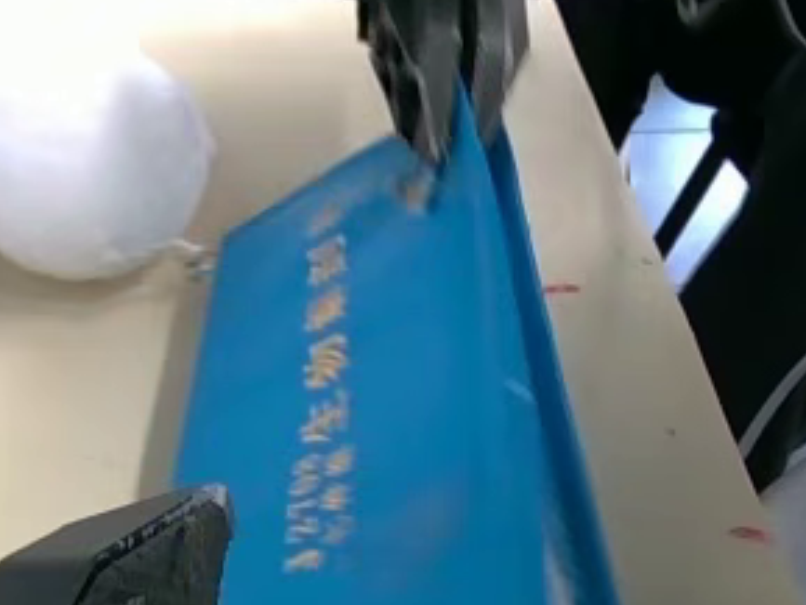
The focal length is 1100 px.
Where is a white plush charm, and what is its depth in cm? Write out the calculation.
Location: (79, 154)
Edge pixels: (78, 51), (78, 277)
Span in pixels = 277 - 51 = 226 px
True span: about 5.8 cm
Depth = focal length * true span / span in pixels = 1100 * 5.8 / 226 = 28.2 cm
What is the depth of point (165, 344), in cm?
27.2
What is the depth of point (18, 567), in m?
0.073
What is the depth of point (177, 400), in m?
0.258
